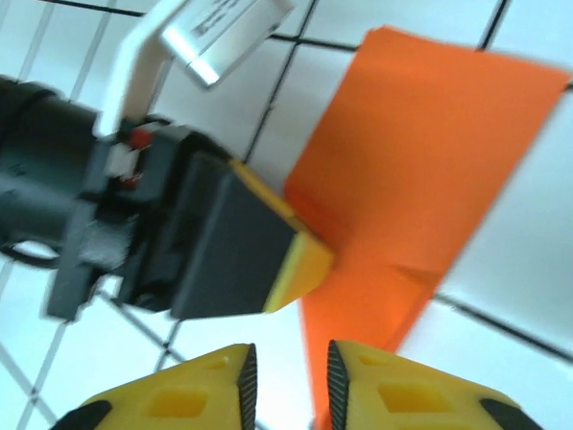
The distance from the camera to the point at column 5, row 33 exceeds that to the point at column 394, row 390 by 341 mm.
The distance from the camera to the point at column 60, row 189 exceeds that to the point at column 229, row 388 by 62 mm.
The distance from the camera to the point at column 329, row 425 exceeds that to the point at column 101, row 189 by 57 mm.
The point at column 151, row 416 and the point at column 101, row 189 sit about 75 mm from each other.
